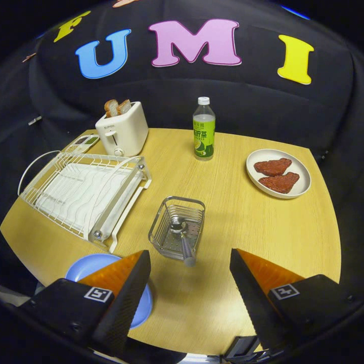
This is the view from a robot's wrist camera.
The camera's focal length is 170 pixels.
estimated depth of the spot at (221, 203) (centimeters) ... 36.7
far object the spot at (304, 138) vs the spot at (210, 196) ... spot at (304, 138)
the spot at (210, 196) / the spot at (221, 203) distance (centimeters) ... 3.4
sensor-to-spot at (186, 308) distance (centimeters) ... 19.7
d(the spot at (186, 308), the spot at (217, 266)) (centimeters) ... 10.8
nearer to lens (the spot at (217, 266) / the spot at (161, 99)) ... spot at (217, 266)
